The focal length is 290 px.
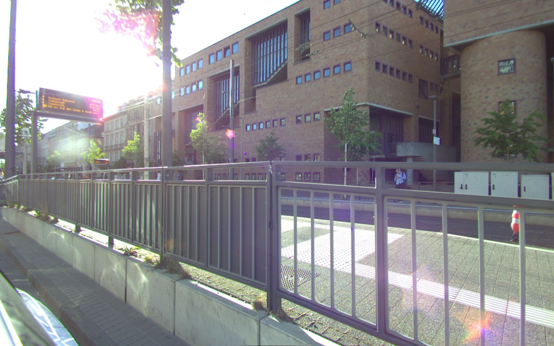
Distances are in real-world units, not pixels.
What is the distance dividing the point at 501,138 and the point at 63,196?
75.8 feet

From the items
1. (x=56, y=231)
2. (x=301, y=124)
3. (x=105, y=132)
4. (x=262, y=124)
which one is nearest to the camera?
(x=56, y=231)

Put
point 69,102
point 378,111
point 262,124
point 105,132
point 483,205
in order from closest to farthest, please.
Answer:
point 69,102
point 483,205
point 378,111
point 262,124
point 105,132

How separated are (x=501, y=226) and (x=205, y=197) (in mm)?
15205

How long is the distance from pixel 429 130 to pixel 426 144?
8183 mm

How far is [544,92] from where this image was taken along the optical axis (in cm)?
2282

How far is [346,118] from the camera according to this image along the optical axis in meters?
14.5

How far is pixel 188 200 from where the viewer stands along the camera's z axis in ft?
59.3

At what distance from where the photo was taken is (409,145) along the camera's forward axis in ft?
95.7

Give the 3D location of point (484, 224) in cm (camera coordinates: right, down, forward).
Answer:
(628, 152, 855)

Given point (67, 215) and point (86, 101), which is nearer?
point (67, 215)

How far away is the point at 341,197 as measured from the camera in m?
14.8

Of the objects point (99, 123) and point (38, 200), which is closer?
point (38, 200)

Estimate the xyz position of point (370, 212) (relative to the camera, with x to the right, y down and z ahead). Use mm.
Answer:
(3903, 1569, 11498)

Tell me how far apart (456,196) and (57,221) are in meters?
13.4

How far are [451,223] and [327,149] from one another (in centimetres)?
2213

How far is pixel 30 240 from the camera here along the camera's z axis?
20.5 ft

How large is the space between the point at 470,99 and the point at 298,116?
16.3m

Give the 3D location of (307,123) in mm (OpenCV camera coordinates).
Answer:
(3806, -5169, 31792)

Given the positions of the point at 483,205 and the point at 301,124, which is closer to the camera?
the point at 483,205

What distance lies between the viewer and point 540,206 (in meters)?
10.3

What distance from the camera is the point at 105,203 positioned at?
3.82 meters

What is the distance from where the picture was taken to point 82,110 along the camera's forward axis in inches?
348
